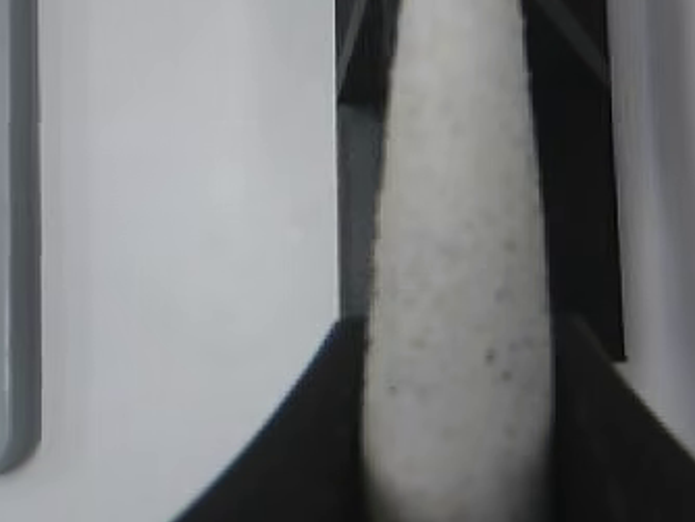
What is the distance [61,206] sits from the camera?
0.305 m

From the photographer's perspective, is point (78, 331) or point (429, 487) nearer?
point (429, 487)

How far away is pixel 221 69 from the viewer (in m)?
0.299

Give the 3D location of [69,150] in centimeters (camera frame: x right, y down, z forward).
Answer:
(-7.9, -3.2, 30.5)

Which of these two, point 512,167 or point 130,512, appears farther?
point 130,512

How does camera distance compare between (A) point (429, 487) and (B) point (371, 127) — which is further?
(B) point (371, 127)

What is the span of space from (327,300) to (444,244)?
0.193 m

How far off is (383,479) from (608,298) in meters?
0.194

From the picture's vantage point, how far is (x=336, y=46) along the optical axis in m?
0.291

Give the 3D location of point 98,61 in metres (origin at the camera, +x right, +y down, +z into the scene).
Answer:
(-0.072, -0.058, 0.305)

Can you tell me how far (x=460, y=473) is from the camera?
0.297 ft

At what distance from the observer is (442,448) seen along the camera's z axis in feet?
0.300

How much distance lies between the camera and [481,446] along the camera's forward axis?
0.300 feet

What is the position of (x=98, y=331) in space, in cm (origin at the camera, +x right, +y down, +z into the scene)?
(-6.9, 1.9, 30.1)

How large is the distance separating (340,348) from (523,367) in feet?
0.071

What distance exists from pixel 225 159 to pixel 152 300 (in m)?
0.045

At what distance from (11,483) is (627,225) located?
0.185 m

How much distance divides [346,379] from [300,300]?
19.1cm

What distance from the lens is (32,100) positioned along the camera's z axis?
307 millimetres

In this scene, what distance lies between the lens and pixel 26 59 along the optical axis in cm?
30.6

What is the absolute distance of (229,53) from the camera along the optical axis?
11.78 inches
